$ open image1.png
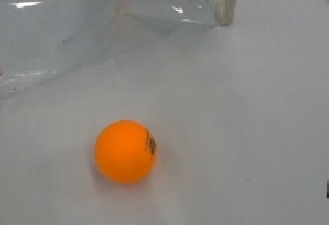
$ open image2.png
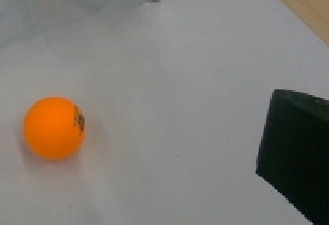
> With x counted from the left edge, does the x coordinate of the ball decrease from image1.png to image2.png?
Yes
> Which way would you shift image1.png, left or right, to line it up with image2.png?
Left
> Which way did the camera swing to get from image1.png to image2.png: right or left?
Right
